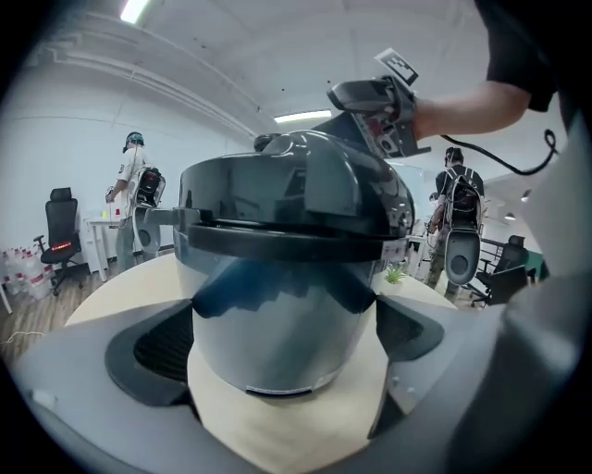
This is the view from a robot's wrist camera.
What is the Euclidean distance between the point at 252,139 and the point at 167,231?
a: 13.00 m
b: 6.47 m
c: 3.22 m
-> c
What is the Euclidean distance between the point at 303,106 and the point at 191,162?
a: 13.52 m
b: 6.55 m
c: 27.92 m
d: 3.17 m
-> d
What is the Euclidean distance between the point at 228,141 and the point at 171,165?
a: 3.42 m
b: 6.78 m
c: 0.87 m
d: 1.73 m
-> d
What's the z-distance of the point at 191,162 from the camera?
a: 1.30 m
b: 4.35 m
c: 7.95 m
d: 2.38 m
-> d
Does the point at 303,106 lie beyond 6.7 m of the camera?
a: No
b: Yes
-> a
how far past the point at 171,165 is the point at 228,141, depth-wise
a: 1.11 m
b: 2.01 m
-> a
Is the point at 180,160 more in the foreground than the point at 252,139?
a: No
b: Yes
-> b
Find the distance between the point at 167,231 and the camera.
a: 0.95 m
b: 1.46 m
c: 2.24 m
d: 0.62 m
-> c
